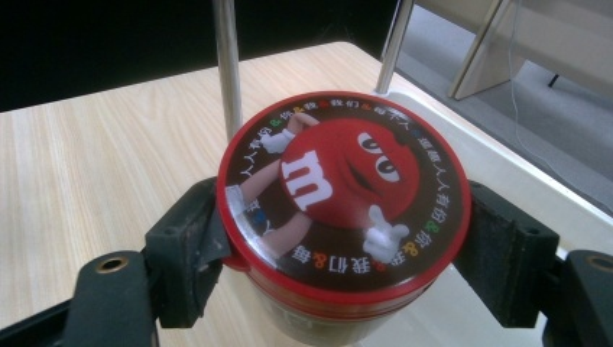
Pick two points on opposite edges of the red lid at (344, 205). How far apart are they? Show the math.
Actual size ~ 6.3 cm
Endpoints: (256, 117), (426, 287)
Size in pixels = sqrt((426 - 256)**2 + (287 - 117)**2) = 240 px
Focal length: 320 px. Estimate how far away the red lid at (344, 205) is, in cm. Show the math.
Depth = focal length * actual size / size in pixels = 320 * 6.3 / 240 = 8.4 cm
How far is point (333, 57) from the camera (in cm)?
52.2
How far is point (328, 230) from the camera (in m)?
0.072
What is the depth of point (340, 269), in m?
0.068
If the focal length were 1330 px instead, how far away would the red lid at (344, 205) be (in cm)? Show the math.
Depth = focal length * actual size / size in pixels = 1330 * 6.3 / 240 = 34.9 cm
